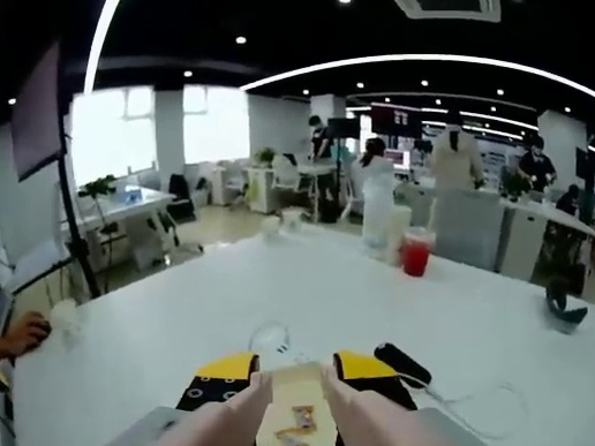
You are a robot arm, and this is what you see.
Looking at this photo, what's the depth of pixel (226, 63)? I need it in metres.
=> 3.58
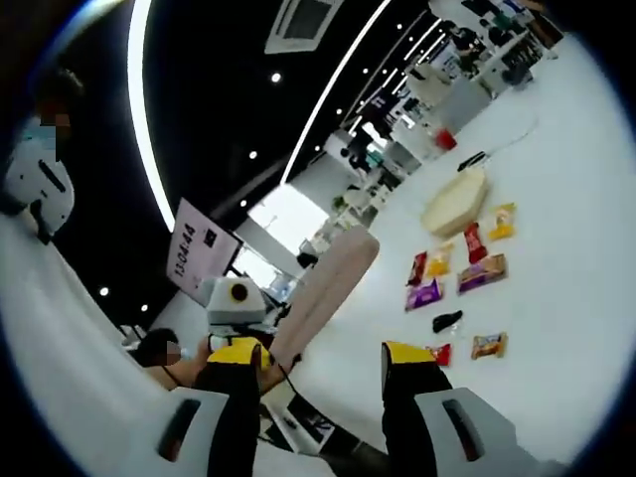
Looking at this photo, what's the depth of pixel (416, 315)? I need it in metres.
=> 0.32
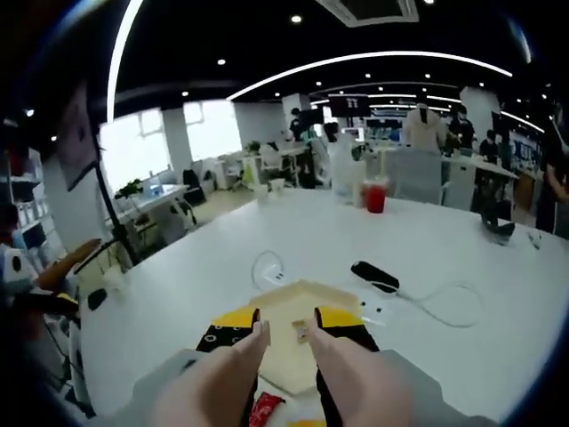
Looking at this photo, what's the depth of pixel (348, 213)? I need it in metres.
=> 0.67
